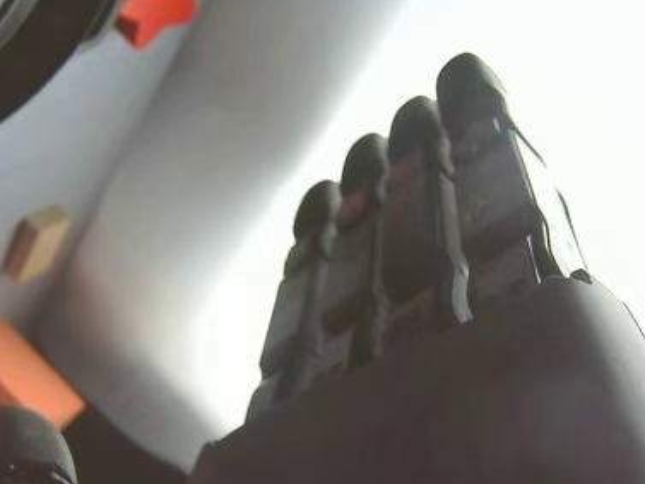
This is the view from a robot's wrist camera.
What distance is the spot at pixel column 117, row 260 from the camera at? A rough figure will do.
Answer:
~46 centimeters
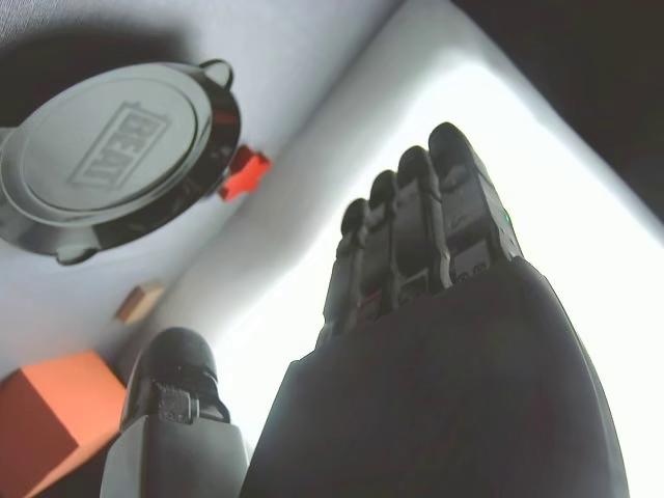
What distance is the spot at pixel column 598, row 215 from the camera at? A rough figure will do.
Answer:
~37 centimeters
